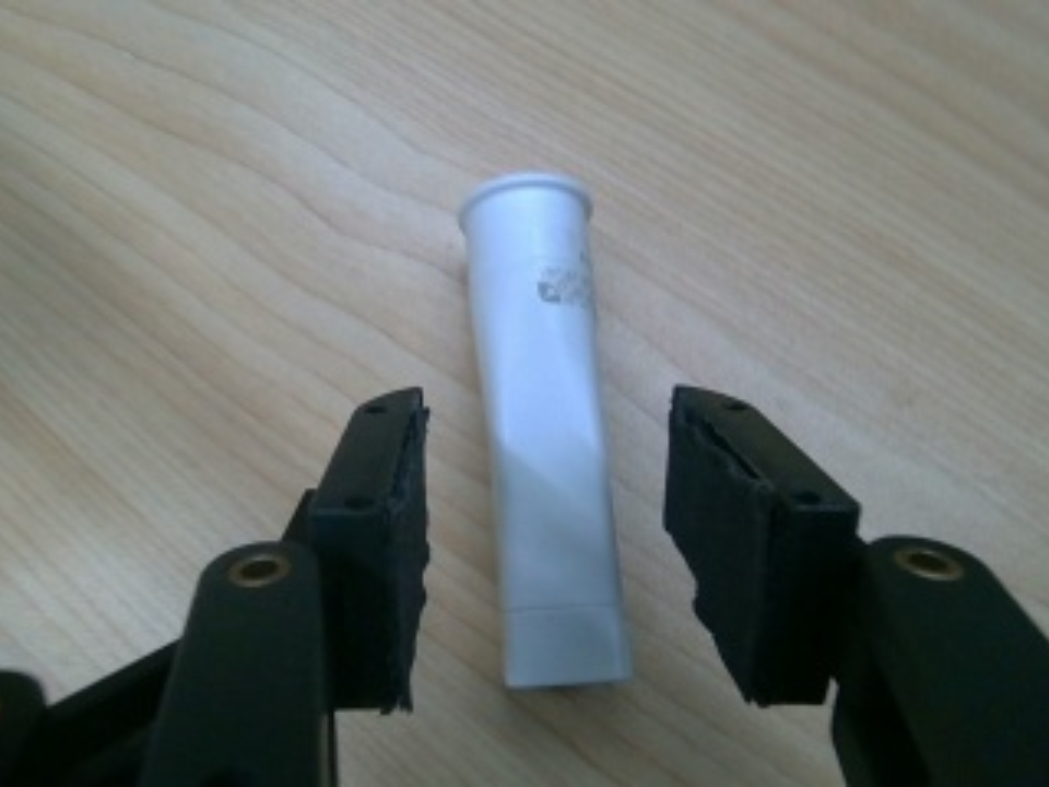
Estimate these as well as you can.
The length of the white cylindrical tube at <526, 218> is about 0.087 m.
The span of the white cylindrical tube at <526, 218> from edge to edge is 0.019 m.
